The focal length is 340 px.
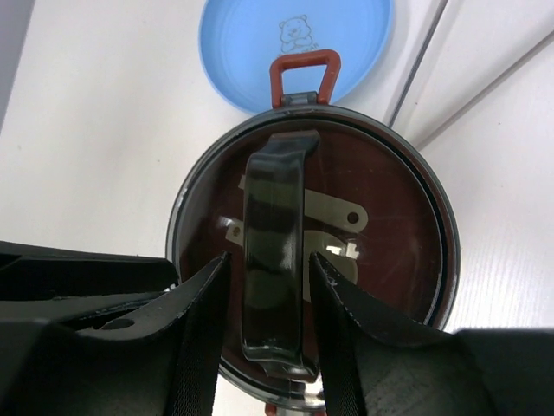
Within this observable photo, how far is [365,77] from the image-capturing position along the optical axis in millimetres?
337

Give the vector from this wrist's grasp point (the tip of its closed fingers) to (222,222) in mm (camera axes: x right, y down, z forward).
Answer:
(-26, -14, 36)

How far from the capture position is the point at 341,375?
0.081 meters

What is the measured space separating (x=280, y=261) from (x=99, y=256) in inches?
3.11

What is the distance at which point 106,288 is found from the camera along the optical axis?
0.143m

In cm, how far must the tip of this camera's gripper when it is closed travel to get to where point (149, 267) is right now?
5.6

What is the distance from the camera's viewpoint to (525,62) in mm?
298

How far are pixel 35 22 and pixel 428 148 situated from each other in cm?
54.5

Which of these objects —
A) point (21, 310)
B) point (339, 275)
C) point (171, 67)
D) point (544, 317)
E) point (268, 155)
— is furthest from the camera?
point (171, 67)

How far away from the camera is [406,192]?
15.4 cm

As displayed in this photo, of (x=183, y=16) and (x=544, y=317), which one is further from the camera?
(x=183, y=16)

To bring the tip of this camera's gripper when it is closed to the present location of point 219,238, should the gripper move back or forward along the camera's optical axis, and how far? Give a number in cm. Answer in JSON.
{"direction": "forward", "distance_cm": 3.6}

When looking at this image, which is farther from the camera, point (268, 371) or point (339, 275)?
point (268, 371)

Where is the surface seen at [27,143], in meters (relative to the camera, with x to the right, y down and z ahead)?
(-0.341, -0.092, 0.458)

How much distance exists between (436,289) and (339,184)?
6.4cm

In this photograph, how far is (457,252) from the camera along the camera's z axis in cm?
14.5

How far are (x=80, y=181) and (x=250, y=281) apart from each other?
388 mm

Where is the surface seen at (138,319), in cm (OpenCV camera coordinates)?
(-3.2, 2.5, 7.8)

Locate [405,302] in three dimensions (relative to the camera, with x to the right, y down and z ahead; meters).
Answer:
(0.058, 0.041, 0.152)

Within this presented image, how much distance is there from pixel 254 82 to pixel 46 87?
0.306 metres

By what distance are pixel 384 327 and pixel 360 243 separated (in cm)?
9.1

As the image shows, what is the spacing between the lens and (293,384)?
162mm

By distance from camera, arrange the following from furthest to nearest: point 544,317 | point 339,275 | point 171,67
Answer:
point 171,67, point 544,317, point 339,275

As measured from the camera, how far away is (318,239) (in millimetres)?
166

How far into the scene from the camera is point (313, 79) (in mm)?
346

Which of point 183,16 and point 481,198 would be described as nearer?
point 481,198

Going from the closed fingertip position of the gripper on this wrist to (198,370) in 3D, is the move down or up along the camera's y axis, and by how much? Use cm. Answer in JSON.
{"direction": "down", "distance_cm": 2.0}
